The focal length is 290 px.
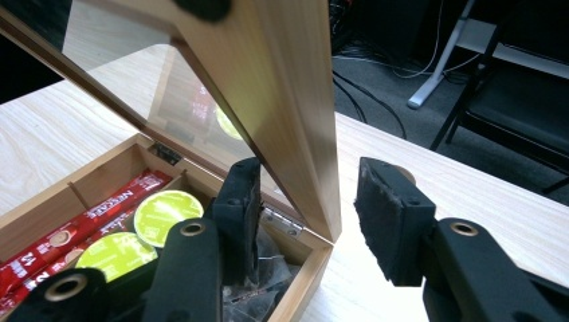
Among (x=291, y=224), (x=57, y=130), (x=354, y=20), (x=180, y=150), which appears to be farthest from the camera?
(x=354, y=20)

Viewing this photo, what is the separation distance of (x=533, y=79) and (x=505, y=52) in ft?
2.119

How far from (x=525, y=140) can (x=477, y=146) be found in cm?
61.1

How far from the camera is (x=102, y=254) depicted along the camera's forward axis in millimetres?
211

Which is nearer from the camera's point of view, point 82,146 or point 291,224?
point 291,224

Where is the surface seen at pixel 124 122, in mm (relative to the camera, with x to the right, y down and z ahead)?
(-236, -56, 428)

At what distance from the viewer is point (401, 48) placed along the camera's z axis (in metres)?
1.653

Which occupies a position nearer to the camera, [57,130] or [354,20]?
[57,130]

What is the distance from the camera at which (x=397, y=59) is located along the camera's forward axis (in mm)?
1708

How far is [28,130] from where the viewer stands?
405mm

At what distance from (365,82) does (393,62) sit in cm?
34.6

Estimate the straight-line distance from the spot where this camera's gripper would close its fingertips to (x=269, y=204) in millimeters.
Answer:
140

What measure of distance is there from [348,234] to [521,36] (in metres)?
0.808

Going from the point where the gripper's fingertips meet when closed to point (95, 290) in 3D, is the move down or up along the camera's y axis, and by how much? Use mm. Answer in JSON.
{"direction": "down", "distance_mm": 18}

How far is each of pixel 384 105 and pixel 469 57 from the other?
0.640m

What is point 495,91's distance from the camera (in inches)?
38.17

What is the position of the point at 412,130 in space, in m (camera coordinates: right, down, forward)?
(0.654, -0.152, 1.478)

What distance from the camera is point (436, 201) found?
0.360 meters

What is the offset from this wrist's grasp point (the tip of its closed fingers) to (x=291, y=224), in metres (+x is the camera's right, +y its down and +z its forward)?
(-0.002, 0.046, 0.126)

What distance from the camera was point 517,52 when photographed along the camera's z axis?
1506 mm

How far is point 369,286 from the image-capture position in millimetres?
281

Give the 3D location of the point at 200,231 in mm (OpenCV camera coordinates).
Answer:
(-19, 16, 67)

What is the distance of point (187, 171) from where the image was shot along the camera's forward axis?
272mm

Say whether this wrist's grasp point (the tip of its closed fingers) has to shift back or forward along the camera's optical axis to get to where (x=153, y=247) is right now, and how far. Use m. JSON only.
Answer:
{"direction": "forward", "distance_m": 0.112}

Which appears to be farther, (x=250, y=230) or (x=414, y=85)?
(x=414, y=85)

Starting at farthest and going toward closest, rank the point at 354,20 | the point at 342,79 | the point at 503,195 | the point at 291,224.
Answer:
the point at 354,20
the point at 342,79
the point at 503,195
the point at 291,224

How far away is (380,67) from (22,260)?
2.023 meters
